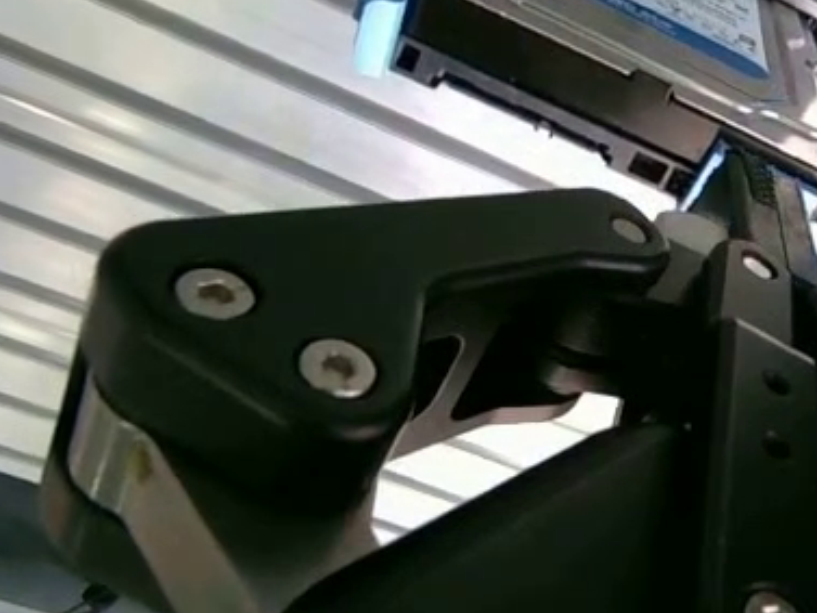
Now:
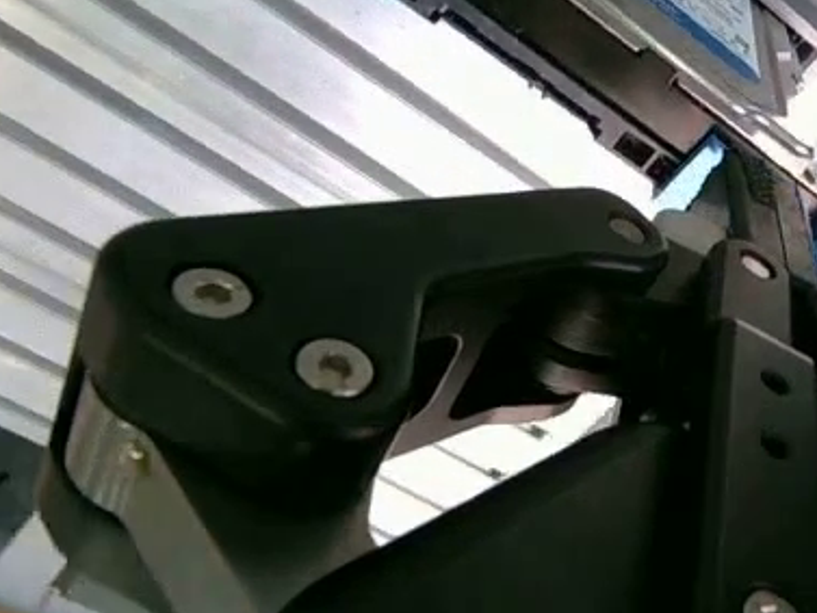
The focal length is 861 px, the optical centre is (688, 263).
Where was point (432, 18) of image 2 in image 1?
[432, 84]
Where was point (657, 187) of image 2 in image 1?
[678, 201]
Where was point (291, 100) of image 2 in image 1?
[353, 179]
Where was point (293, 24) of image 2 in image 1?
[341, 109]
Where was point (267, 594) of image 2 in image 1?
on the gripper
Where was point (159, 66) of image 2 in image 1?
[232, 171]
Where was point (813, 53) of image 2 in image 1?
out of view
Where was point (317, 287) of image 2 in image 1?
on the gripper
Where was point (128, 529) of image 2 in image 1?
on the gripper
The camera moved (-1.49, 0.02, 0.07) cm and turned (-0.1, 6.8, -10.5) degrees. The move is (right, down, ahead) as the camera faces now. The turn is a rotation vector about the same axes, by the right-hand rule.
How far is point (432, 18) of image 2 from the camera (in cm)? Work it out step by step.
Match in image 1: (432, 84)
Lens distortion: small
With the camera's turn undone = (432, 84) rotated by (0.1, -6.8, 10.5) degrees = (356, 20)
Shift in x = 356 − 432 = -76 px
Pixels from centre = 356 − 688 = -332 px
Depth = (focal length × move right − pixels from centre × move ahead) / shift = (861 × (-1.49) − (-332) × 0.07) / (-76) = (-1282.89 − (-23.24)) / (-76) = -1259.65 / (-76) = 16.6 cm
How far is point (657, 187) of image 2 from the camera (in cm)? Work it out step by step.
Match in image 1: (678, 201)
Lens distortion: small
With the camera's turn undone = (678, 201) rotated by (0.1, -6.8, 10.5) degrees = (588, 189)
Shift in x = 588 − 657 = -69 px
Pixels from centre = 588 − 688 = -100 px
Depth = (focal length × move right − pixels from centre × move ahead) / shift = (861 × (-1.49) − (-100) × 0.07) / (-69) = (-1282.89 − (-7)) / (-69) = -1275.89 / (-69) = 18.5 cm
